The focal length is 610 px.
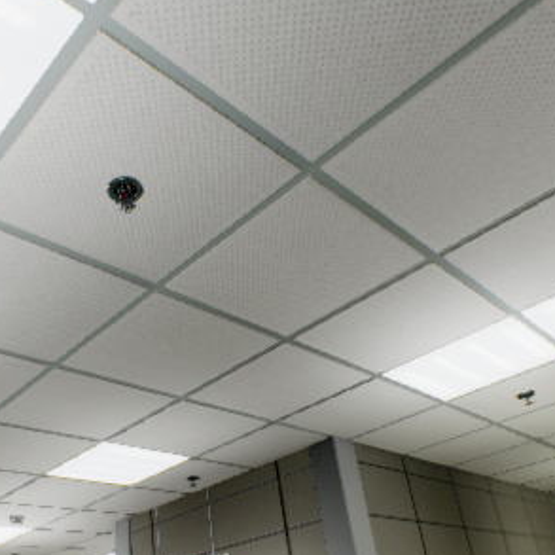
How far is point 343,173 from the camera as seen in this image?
8.57 feet

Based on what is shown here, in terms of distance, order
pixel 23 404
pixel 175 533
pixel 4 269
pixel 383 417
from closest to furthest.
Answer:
1. pixel 4 269
2. pixel 23 404
3. pixel 383 417
4. pixel 175 533

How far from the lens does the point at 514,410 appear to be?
5.49 metres

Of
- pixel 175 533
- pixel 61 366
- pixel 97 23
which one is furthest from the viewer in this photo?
pixel 175 533

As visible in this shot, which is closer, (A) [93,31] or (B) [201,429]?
(A) [93,31]

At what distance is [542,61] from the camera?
2.34m

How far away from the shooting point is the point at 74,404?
4.02 meters

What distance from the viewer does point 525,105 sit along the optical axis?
2.49 m

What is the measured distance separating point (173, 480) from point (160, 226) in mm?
3970

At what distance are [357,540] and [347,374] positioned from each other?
1.66m

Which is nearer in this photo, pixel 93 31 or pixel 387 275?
pixel 93 31

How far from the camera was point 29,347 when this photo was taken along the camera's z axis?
3.31 m

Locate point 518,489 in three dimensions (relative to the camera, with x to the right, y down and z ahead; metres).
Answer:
(3.24, 2.92, 8.19)

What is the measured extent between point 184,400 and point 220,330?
101cm

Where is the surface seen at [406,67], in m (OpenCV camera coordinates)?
(0.42, -0.68, 2.25)

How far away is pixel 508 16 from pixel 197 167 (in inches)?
44.6

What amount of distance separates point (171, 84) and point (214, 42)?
0.65 feet

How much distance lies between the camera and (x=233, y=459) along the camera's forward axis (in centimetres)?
556

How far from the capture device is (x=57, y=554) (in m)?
8.27

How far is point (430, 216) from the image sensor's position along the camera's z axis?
295 cm

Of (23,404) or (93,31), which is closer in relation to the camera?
(93,31)

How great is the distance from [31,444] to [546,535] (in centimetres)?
710

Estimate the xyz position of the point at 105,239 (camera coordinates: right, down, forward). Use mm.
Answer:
(-767, -152, 2680)
